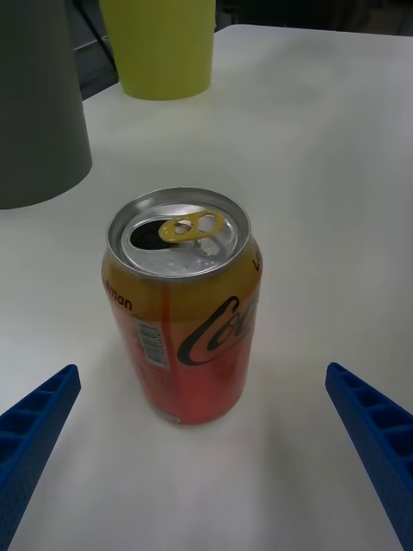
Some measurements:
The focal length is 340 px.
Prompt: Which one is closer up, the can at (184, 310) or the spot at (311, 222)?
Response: The can at (184, 310)

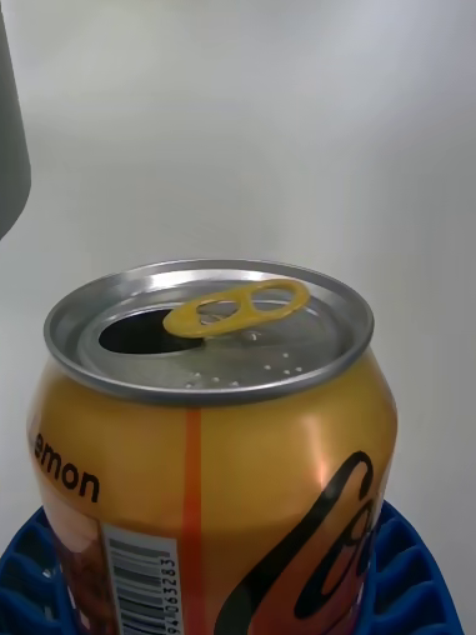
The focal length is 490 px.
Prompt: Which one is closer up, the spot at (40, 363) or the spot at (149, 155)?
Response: The spot at (40, 363)

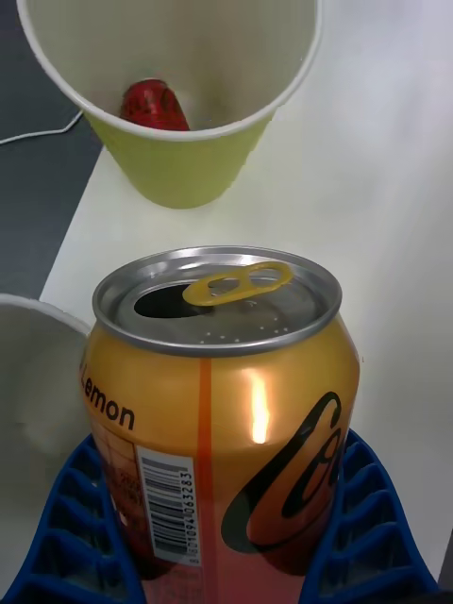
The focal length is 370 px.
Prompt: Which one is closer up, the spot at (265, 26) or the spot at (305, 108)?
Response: The spot at (265, 26)

